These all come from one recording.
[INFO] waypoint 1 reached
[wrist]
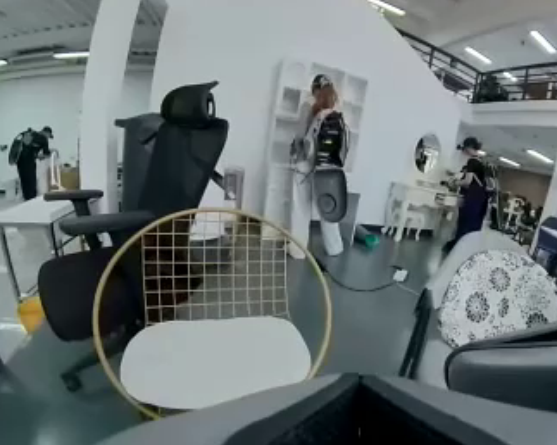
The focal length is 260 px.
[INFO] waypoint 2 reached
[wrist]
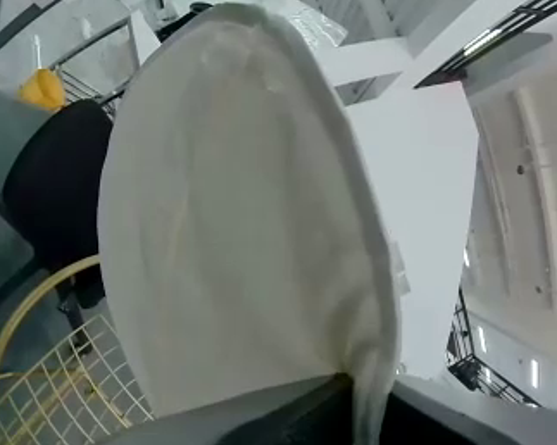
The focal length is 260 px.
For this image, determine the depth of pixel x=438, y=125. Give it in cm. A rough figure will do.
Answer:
~276 cm
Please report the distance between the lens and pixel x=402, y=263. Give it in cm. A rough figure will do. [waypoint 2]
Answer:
~273 cm
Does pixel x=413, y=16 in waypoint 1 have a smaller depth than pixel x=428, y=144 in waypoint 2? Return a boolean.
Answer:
false
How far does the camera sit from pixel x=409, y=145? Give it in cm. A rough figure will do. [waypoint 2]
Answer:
~276 cm
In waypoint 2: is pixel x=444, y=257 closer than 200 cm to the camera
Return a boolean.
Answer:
false
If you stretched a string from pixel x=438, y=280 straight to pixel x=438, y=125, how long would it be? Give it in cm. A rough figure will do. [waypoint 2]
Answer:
~200 cm
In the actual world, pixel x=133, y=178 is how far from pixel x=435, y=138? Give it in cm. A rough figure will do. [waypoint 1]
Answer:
~346 cm
